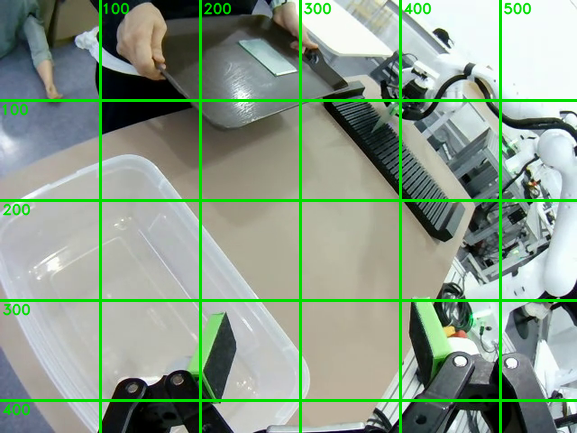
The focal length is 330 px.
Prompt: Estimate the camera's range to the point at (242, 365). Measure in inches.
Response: 15.2

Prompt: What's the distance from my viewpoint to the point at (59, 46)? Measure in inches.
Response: 60.4

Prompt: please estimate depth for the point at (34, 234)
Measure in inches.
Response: 11.3

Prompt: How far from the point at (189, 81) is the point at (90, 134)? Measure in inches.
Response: 51.2

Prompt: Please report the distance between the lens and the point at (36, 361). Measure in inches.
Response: 10.3

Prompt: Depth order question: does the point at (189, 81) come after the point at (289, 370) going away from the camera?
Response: Yes.

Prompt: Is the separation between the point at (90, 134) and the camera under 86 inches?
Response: Yes.

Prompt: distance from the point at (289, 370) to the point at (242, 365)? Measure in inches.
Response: 3.4

